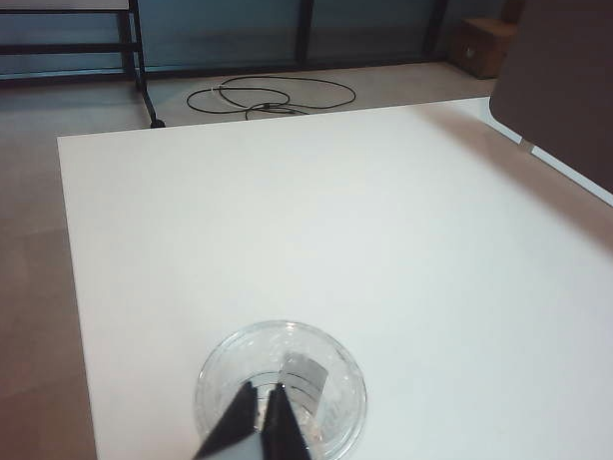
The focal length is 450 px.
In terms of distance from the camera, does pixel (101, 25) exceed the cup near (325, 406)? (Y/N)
Y
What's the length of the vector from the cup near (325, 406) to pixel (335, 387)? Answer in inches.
Roughly 0.5 inches
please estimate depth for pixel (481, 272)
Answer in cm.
Roughly 51.8 centimeters
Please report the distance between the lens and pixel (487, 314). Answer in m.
Roughly 0.467 meters
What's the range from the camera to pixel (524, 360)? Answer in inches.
Roughly 16.8 inches
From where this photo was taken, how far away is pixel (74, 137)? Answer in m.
Roughly 0.651 meters
